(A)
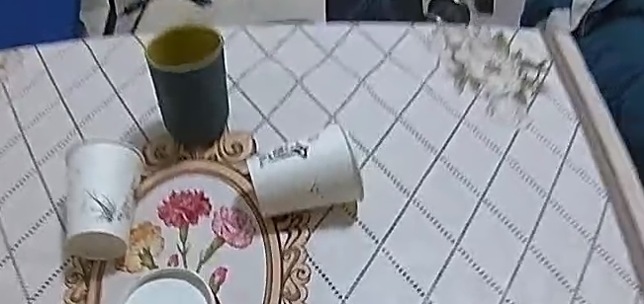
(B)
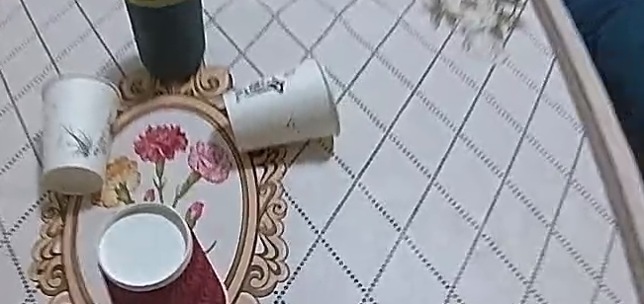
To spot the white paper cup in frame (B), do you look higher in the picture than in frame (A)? yes
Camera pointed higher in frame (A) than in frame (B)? yes
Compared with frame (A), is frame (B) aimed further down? yes
